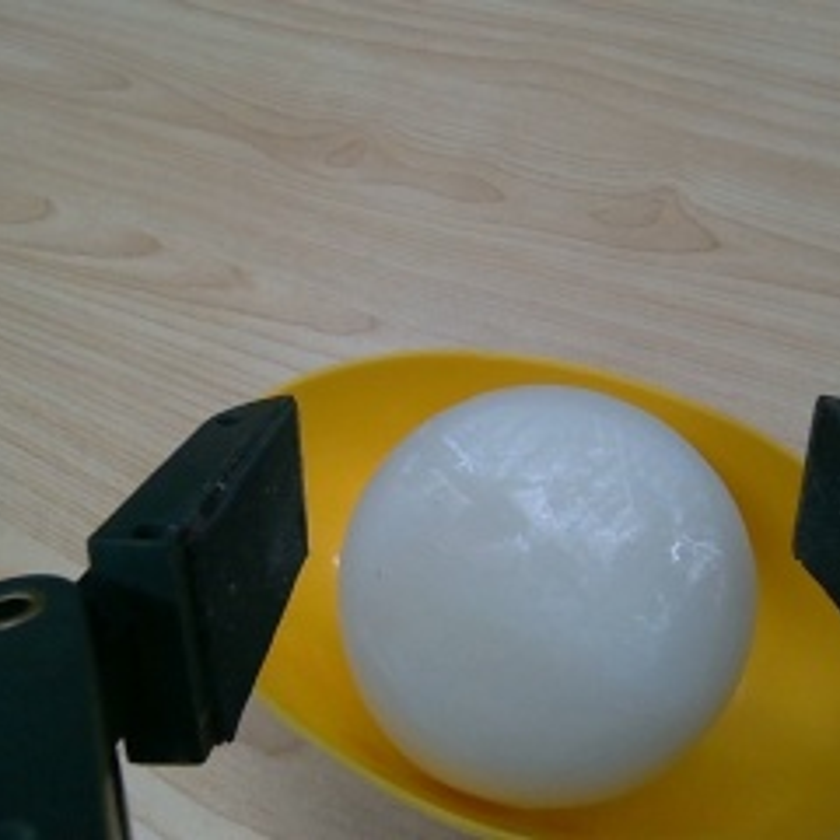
width of the white ball (cm) ... 6
depth reading for the yellow bowl (cm) ... 11
distance between the white ball located at (547, 551) and the yellow bowl located at (817, 754) (cm) ... 5
